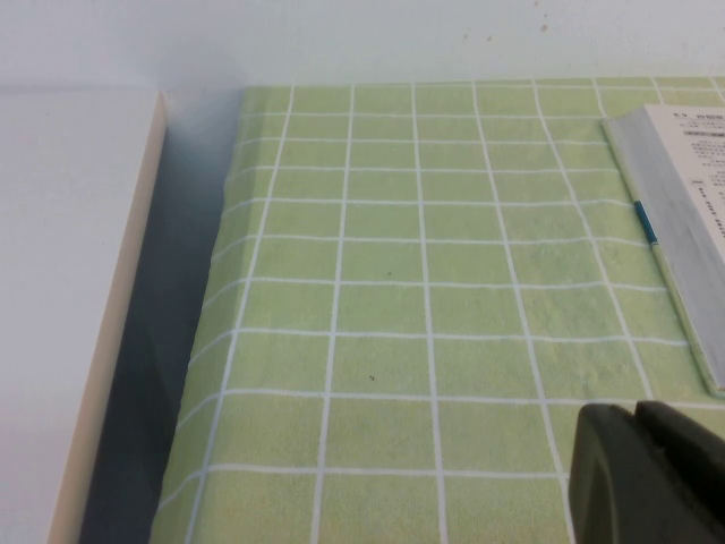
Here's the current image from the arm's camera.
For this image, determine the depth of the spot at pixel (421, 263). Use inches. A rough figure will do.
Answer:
16 in
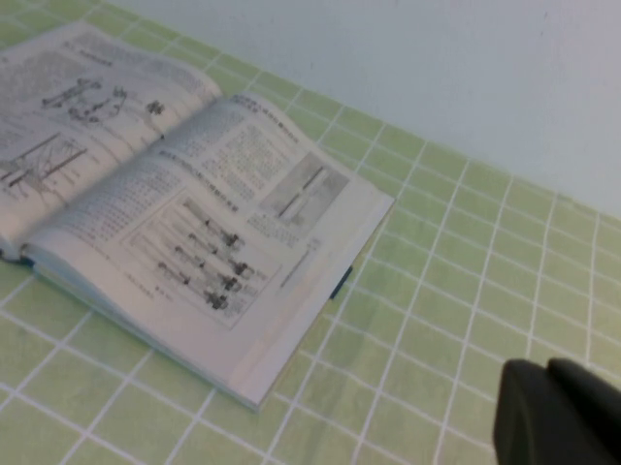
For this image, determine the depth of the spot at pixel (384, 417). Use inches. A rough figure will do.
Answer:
15 in
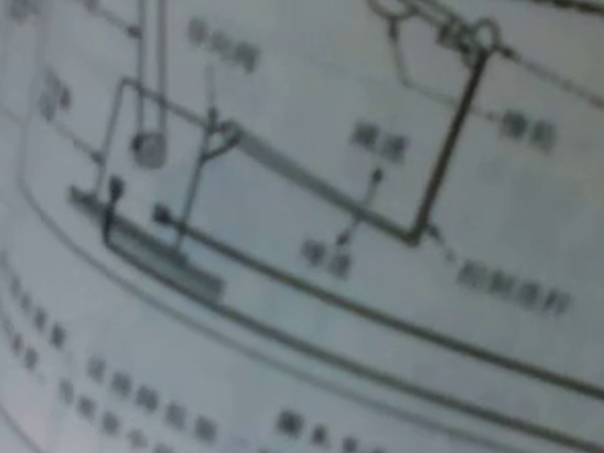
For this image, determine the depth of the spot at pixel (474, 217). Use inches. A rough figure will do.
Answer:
5 in
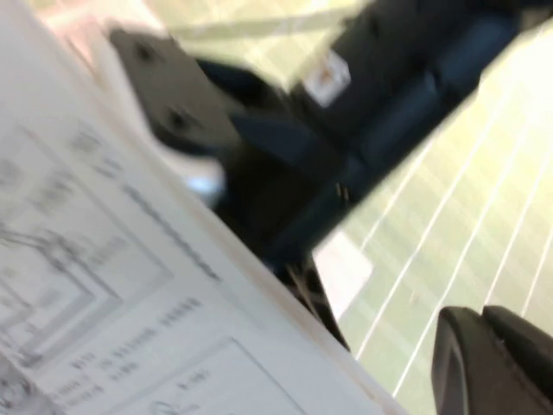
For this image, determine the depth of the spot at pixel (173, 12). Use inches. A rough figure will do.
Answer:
16 in
